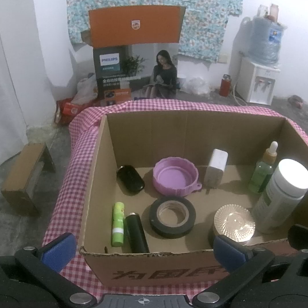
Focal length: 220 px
Question: The black tube at <136, 233> from the green dropper bottle at <263, 170>, distance in inches? Use a full sentence.
Answer: From the black tube at <136, 233> to the green dropper bottle at <263, 170> it is 8.1 inches.

Question: distance from camera to the green tube at <117, 223> in inches? Use a full sentence.
Answer: The range from the camera to the green tube at <117, 223> is 11.0 inches.

Question: Tell me how far into the scene the black oval case at <129, 183> sits, measured from the camera. Measure in inches. Use a full sentence.
Answer: Measured from the camera, the black oval case at <129, 183> is 13.1 inches away.

Question: If you stretched a string from the green tube at <117, 223> straight to the black tape roll at <172, 216>, how long would it be in inches? Use a full sentence.
Answer: The distance of the green tube at <117, 223> from the black tape roll at <172, 216> is about 3.0 inches.

Question: Roughly how long would you say the white charger at <216, 167> is in inches? Use a full sentence.
Answer: End to end, the white charger at <216, 167> spans about 2.5 inches.

